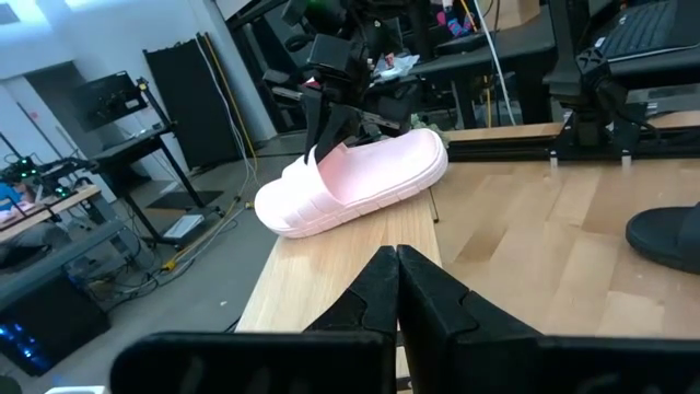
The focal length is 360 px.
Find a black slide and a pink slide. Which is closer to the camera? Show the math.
Black slide: at (662, 234), depth ≈ 39.4 cm
Pink slide: at (368, 175), depth ≈ 43.7 cm
Comparison: 39.4 < 43.7
Closer: black slide
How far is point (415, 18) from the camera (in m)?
1.122
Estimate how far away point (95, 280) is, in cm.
269.4
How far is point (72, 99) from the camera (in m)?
2.492
